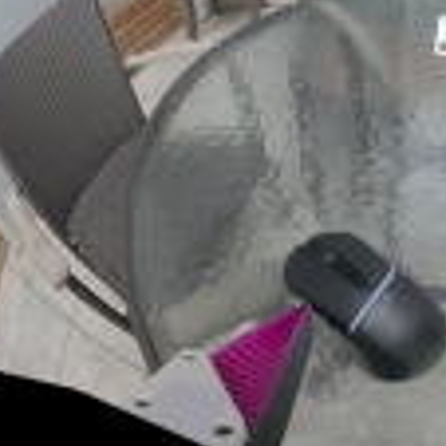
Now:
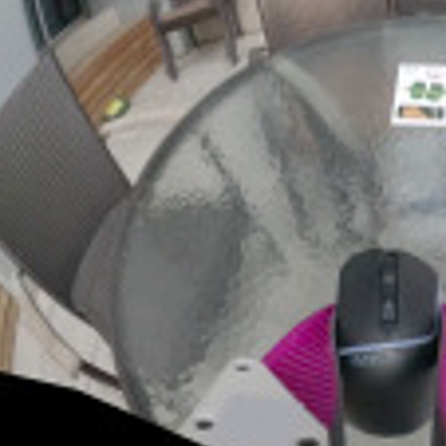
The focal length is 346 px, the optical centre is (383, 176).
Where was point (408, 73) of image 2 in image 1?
out of view
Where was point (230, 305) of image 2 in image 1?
[270, 177]
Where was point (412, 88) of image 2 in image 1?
out of view
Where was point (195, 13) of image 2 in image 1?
out of view
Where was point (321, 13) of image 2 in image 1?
out of view
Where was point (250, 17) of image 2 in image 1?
out of view
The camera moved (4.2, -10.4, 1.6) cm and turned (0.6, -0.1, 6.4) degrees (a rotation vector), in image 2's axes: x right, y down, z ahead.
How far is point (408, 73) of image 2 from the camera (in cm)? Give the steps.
Same point in image 1: out of view, so can't triangulate
Depth ≈ 52.4 cm
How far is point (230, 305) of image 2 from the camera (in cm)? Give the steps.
Same point in image 1: (270, 177)
Lens distortion: too large to triangulate
Depth ≈ 28.0 cm
